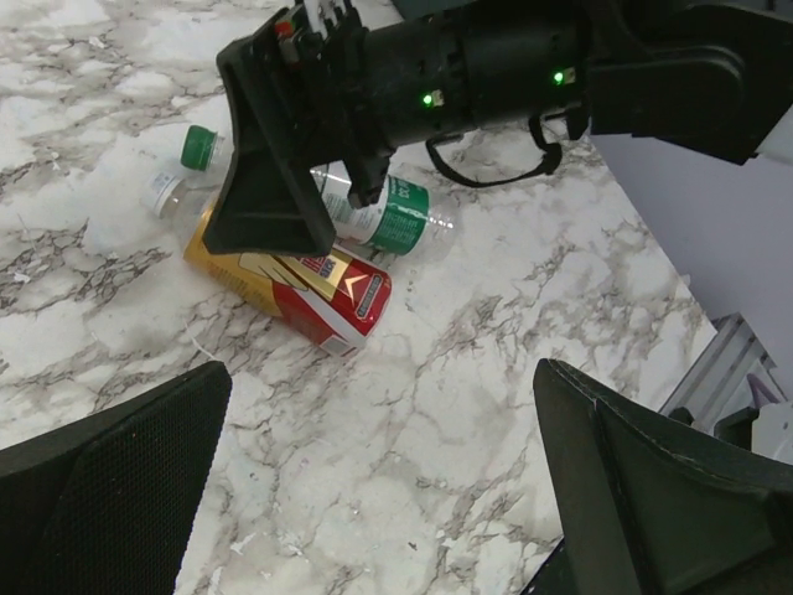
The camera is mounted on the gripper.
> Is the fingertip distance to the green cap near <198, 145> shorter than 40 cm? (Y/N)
Y
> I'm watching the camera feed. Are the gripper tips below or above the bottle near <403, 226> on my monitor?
below
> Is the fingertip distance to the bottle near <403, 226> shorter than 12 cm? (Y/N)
N
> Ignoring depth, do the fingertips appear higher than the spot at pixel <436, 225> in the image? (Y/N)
N
